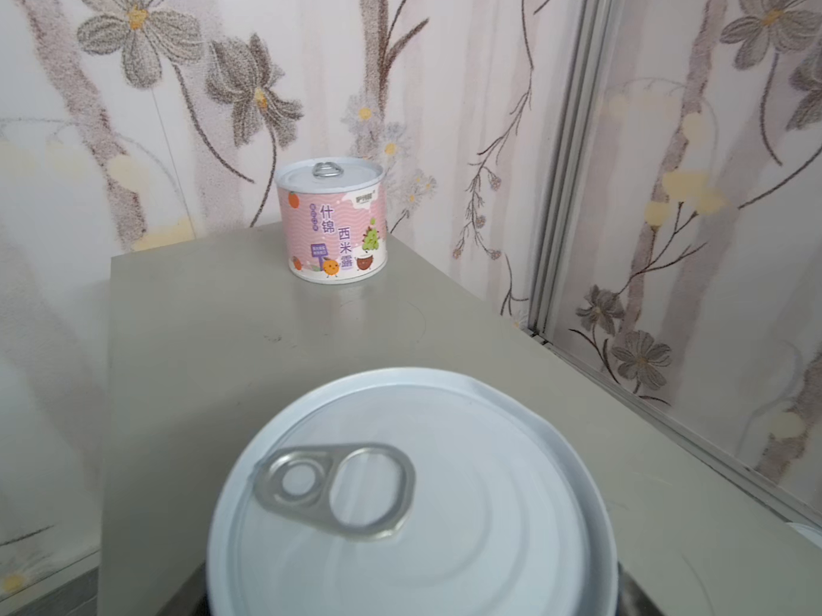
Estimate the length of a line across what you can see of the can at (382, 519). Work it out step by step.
Physical size ≈ 7.5 cm
Opposite edges: (212, 519), (608, 519)
Apparent size = 608 - 212 = 396 px
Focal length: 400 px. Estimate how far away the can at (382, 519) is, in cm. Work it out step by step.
Depth = focal length * physical size / apparent size = 400 * 7.5 / 396 = 7.6 cm
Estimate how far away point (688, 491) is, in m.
0.152
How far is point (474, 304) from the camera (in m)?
0.257
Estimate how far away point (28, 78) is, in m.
0.314
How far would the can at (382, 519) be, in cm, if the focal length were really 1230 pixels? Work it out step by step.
Depth = focal length * physical size / apparent size = 1230 * 7.5 / 396 = 23.3 cm
